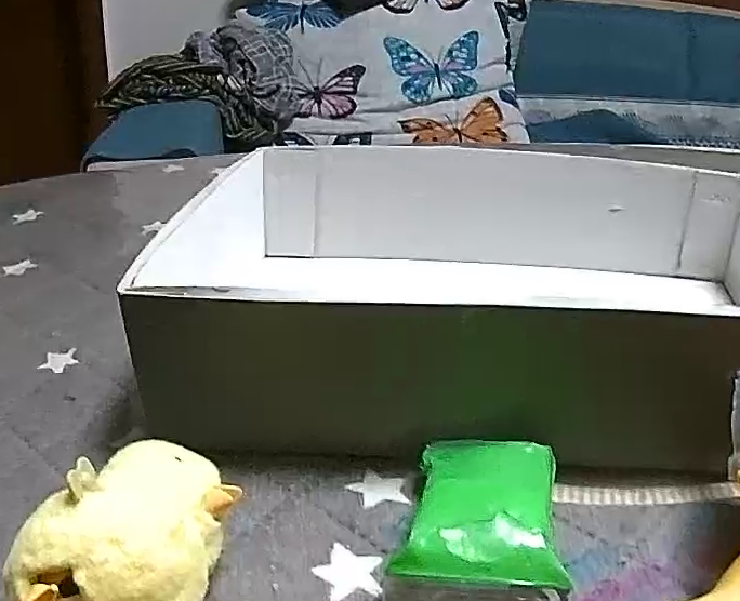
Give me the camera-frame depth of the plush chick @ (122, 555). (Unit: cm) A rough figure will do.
Depth: 20 centimeters.
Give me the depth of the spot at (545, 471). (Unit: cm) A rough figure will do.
Depth: 26 centimeters.
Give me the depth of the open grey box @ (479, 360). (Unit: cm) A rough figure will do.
Depth: 27 centimeters.
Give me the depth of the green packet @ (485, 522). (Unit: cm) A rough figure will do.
Depth: 23 centimeters.
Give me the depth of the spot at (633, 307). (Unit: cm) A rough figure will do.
Depth: 26 centimeters.
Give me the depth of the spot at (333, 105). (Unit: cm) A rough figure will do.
Depth: 171 centimeters.
